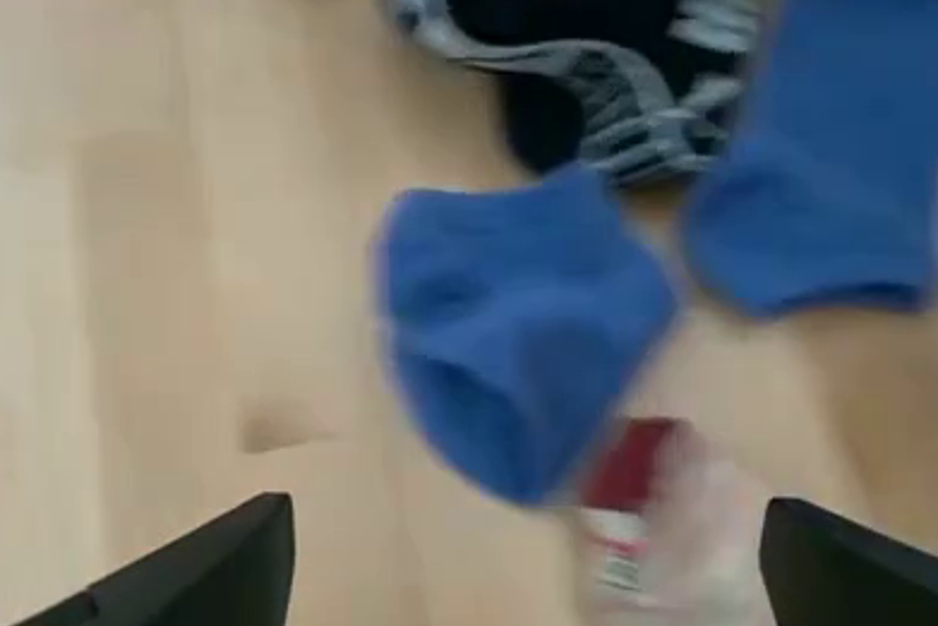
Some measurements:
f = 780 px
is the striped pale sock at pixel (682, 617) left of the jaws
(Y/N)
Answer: N
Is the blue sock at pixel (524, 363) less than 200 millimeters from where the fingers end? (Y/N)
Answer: Y
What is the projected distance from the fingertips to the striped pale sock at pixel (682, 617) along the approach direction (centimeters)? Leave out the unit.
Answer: 9.6
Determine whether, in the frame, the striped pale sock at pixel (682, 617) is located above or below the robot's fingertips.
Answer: below
